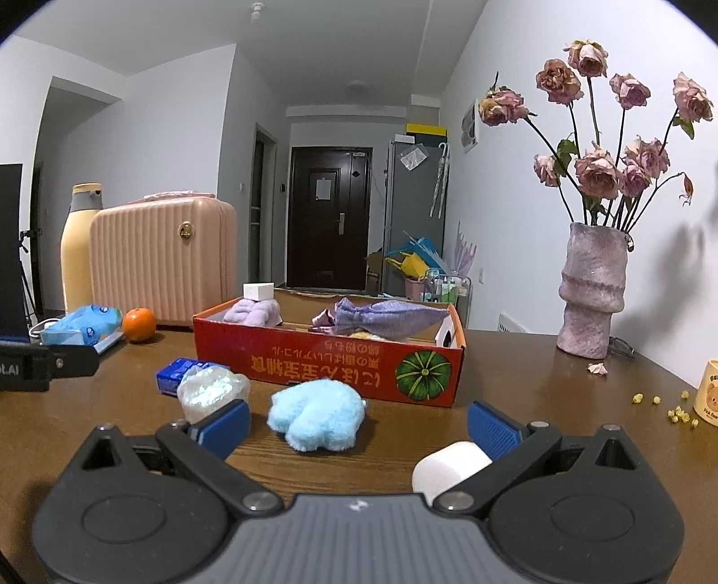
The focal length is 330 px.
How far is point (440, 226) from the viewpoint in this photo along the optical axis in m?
2.894

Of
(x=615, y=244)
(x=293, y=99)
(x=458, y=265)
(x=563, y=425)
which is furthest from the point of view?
(x=293, y=99)

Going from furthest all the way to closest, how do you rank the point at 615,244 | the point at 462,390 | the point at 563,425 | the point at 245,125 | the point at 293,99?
the point at 293,99 → the point at 245,125 → the point at 615,244 → the point at 462,390 → the point at 563,425

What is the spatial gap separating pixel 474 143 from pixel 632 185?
5.999 feet

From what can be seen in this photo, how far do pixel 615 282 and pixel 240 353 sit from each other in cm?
58.8

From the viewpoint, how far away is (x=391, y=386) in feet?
1.141

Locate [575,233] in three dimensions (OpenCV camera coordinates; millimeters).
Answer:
(380, -160, 487)

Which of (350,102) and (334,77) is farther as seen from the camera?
(350,102)

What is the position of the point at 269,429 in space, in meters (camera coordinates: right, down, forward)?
(-0.083, 0.096, 0.288)

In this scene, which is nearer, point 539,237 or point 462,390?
point 462,390

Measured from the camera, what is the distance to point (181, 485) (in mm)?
54

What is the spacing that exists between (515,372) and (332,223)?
4.440 m

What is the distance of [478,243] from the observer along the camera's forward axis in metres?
1.898

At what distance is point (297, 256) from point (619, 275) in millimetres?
4571

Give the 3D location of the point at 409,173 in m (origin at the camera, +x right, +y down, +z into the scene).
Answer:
(0.440, -1.356, 2.770)

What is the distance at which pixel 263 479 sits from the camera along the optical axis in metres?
0.224

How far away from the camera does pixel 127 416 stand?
0.890 ft

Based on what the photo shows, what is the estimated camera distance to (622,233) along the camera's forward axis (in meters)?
0.422

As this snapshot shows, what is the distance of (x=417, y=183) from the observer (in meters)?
2.797

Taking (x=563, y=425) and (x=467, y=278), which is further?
(x=467, y=278)

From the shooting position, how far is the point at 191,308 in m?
0.518

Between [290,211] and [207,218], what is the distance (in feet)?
14.315

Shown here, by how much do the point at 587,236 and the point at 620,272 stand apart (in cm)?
8.9
